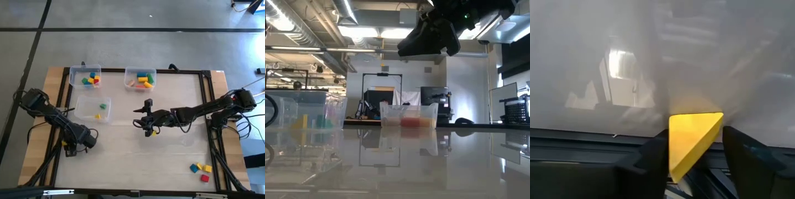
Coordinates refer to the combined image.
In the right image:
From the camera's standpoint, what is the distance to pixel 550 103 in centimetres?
8.7

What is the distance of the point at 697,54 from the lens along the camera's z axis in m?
0.059

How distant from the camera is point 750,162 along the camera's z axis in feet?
0.222

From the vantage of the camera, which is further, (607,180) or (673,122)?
(673,122)

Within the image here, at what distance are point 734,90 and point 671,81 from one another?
2.8 cm

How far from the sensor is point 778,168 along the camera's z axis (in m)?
0.053

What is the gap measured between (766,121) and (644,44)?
84 millimetres

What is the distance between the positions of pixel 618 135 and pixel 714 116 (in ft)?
0.207

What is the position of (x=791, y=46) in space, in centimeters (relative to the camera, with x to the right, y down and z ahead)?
(4.2, -1.7, 5.5)

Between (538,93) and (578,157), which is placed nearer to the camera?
(538,93)

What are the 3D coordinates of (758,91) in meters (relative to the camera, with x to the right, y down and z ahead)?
(0.042, -0.004, 0.075)

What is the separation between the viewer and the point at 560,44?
0.191 feet

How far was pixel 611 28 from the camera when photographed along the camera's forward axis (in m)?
0.052

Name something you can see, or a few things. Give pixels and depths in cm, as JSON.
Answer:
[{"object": "yellow block", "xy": [691, 137], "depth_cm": 8.3}]

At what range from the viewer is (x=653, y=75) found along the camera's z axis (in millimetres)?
69

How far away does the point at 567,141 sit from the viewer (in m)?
0.109

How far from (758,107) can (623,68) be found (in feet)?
0.220

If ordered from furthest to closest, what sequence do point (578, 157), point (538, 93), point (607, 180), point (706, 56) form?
point (578, 157) → point (538, 93) → point (706, 56) → point (607, 180)
